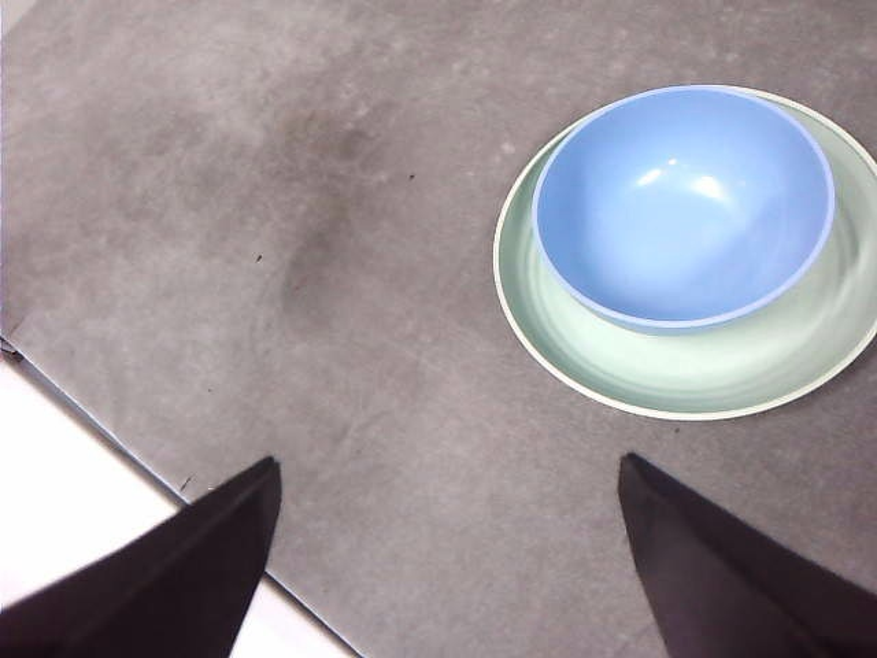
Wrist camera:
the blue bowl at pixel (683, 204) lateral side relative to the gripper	right
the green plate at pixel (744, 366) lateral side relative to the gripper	right
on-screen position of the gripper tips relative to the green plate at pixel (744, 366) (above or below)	below
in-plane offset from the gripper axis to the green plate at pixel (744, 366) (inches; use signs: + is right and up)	[5.8, -2.3]
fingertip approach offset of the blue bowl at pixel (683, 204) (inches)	10.0
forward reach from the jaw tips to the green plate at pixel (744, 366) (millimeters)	177
